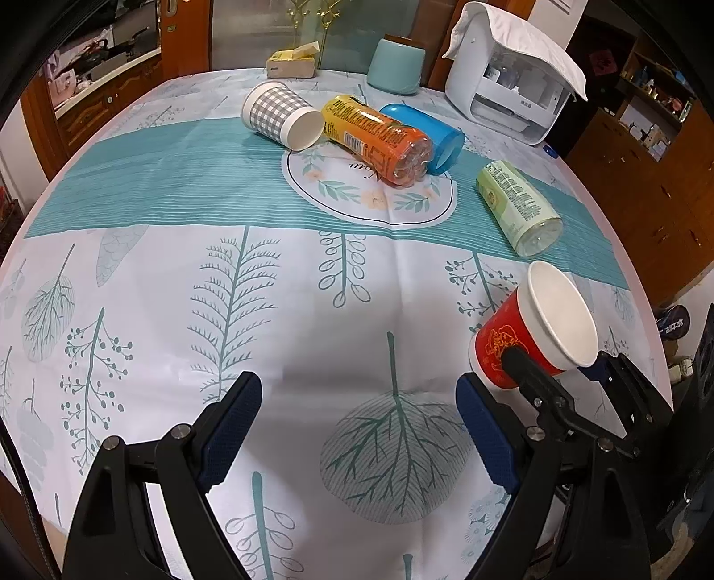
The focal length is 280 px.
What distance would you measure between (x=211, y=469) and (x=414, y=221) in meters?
0.244

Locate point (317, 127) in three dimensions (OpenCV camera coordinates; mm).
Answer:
(-42, -193, 256)

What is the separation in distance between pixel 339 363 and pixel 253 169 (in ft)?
0.699

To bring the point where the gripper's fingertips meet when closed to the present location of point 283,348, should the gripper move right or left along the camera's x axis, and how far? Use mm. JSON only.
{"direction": "left", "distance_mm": 45}

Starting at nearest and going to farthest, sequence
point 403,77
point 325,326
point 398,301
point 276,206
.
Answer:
point 325,326, point 398,301, point 276,206, point 403,77

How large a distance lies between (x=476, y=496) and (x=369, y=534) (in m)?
0.076

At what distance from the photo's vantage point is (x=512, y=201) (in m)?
0.232

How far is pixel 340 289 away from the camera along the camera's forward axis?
7.67 inches

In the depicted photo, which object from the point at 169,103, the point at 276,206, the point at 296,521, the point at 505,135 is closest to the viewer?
the point at 296,521

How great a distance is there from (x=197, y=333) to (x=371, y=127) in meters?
0.239

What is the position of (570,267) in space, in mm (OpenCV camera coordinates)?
(281, -47, 277)

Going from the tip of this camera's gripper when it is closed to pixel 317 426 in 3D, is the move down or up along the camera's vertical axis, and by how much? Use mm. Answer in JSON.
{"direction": "down", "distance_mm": 37}

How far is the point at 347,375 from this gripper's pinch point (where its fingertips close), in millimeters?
37

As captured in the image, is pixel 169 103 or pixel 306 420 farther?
pixel 169 103

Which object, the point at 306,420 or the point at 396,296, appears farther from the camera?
the point at 396,296

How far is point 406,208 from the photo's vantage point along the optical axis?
0.254 metres

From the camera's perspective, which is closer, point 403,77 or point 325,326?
point 325,326

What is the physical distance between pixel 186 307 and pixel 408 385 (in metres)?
0.159

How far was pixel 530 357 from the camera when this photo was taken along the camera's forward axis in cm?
12.8

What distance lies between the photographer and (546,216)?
20.6 centimetres

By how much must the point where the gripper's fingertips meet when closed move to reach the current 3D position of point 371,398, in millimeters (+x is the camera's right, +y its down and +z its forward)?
(10, 24, 30)

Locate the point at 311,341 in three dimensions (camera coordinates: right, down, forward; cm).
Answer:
(-2.8, 2.5, 17.2)

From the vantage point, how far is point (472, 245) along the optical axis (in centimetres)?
24.7

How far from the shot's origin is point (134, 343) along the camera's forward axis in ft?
0.469

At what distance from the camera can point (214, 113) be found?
0.303 m

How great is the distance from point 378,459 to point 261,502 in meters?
0.074

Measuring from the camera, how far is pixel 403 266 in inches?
8.50
